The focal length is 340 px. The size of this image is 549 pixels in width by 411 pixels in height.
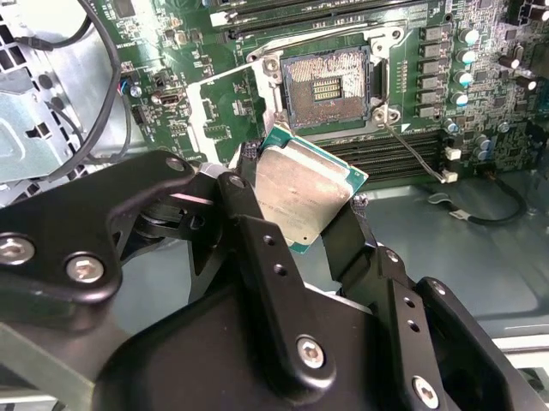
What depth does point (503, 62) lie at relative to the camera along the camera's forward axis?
223 millimetres

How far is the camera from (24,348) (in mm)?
56

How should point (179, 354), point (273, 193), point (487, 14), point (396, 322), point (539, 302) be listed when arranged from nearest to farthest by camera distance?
point (179, 354) < point (396, 322) < point (273, 193) < point (539, 302) < point (487, 14)

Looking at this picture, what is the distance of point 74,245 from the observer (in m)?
0.066

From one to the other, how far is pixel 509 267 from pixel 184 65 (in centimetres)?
24.6

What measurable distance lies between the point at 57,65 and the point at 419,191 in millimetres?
294

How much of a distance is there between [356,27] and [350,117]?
60 millimetres

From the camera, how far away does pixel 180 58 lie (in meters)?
0.229

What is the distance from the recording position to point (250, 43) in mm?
222

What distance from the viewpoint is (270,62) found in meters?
0.223

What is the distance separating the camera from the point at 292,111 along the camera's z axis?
244 mm

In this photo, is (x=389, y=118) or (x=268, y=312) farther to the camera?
(x=389, y=118)

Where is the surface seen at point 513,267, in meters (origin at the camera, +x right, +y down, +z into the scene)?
(0.147, 0.040, 0.206)

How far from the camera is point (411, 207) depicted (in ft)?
0.882

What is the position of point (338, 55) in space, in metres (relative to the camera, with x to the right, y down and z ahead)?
(0.043, -0.097, 0.223)

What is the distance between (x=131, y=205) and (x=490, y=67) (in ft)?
0.822

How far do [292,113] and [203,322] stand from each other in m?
0.201

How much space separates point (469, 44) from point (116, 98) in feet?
0.826

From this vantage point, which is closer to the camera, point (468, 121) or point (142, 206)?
point (142, 206)

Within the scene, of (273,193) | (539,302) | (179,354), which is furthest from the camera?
(539,302)

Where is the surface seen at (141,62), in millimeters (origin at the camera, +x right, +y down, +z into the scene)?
(-90, -96, 231)

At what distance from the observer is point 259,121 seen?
25.3 cm

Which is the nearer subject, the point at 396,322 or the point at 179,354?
the point at 179,354
